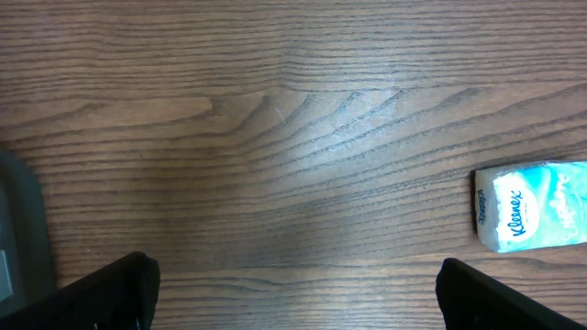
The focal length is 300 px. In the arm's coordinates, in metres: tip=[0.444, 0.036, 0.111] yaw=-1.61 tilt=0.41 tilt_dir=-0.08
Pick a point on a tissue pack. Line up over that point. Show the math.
Tissue pack: pixel (530, 193)
Where the gripper would land: (290, 205)
Gap right in the picture ≈ 0.151 m
Gap up in the picture ≈ 0.014 m
Picture right, in the arm's axes = (cos(yaw), sin(yaw)) = (cos(-1.61), sin(-1.61)) = (-0.039, -0.999)
Picture up, in the arm's axes = (-sin(yaw), cos(yaw)) = (0.999, -0.039)
Move = gap right × picture right + gap up × picture up = 0.151 × (-0.039, -0.999) + 0.014 × (0.999, -0.039) = (0.008, -0.151) m
New position = tip + move = (0.444, 0.036) + (0.008, -0.151) = (0.452, -0.115) m
Length of the move = √(0.008² + (-0.151)²) = 0.151 m
Lined up to begin with (within 0.02 m)? 0.151 ≥ 0.02, so no
